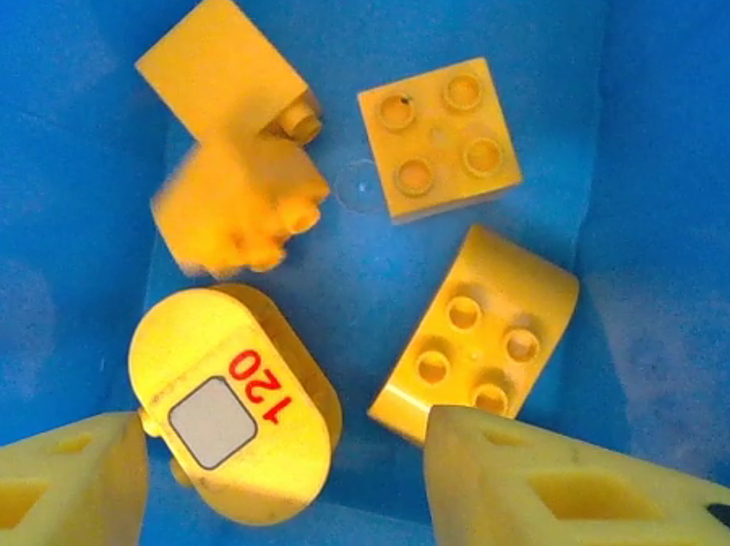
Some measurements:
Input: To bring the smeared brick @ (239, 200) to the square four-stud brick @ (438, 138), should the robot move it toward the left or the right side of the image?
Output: right
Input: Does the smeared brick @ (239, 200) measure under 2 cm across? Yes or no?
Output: No
